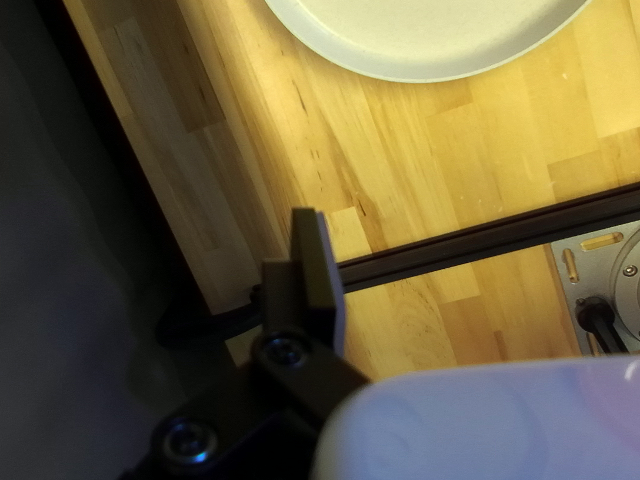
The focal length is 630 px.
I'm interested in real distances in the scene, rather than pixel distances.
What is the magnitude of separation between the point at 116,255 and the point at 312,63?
26.1cm

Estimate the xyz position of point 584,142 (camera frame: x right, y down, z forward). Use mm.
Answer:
(183, -69, 469)

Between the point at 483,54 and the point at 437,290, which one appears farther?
the point at 437,290

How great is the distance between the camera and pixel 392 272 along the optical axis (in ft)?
1.686

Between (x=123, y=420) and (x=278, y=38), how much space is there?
328 millimetres

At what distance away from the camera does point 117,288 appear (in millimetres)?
561

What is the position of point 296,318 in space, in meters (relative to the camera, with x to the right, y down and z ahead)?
(-0.005, 0.015, 0.117)

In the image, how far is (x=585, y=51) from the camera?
44.4cm

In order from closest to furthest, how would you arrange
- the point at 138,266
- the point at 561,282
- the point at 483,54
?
the point at 483,54 → the point at 561,282 → the point at 138,266

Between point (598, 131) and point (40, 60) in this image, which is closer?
point (598, 131)

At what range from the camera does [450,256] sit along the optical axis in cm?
50.4

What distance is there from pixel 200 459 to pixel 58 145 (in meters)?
0.523

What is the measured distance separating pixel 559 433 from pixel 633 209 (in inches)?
17.61

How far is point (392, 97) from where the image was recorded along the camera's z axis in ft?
1.525

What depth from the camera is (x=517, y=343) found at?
53.9 cm

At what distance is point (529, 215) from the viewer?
0.493 metres

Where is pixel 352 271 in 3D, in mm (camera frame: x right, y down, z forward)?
(25, 26, 519)

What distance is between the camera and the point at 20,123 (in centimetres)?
51.6

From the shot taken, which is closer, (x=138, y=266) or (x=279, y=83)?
(x=279, y=83)

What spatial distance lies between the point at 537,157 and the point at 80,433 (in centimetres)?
39.3

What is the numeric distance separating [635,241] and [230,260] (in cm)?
30.6

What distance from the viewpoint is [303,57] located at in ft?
1.505

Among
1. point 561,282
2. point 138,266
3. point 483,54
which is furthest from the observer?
point 138,266
